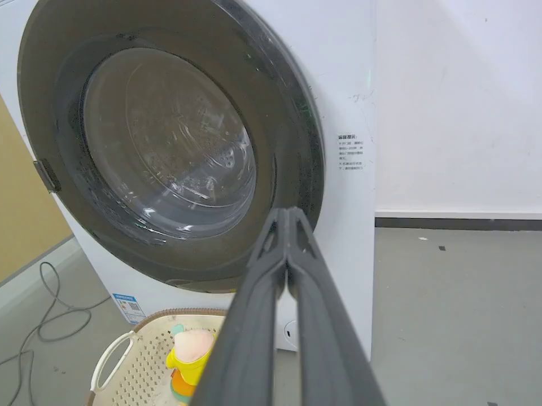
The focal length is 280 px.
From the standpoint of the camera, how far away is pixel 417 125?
74.8 cm

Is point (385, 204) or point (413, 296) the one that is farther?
point (385, 204)

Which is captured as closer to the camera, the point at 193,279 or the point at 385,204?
the point at 193,279

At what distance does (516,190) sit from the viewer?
2.459ft

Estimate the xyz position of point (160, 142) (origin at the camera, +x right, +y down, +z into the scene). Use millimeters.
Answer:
(-185, -101, 466)

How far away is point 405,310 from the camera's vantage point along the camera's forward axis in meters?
0.654

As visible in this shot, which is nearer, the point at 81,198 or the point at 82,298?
the point at 81,198

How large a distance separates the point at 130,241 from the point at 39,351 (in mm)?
546

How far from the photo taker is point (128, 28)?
0.325 metres

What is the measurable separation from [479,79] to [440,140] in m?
0.173

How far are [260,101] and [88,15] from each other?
0.751ft

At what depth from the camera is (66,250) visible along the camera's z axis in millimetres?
1109

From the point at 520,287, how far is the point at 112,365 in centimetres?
102.6

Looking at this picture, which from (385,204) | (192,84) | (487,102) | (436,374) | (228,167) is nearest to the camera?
(192,84)

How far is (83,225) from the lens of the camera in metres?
0.507

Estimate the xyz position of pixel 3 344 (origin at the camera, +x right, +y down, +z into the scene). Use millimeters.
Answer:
(-771, 407, 778)

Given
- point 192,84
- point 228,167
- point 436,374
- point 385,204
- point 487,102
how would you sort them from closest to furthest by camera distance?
point 192,84, point 228,167, point 436,374, point 487,102, point 385,204

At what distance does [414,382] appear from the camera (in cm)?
51.4

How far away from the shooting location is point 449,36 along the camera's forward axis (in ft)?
2.081

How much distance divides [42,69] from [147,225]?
0.279 m

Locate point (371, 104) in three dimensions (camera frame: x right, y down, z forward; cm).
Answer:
(11.3, -11.2, 30.6)

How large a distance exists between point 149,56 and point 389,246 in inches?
31.49

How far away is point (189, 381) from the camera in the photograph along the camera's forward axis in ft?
1.682
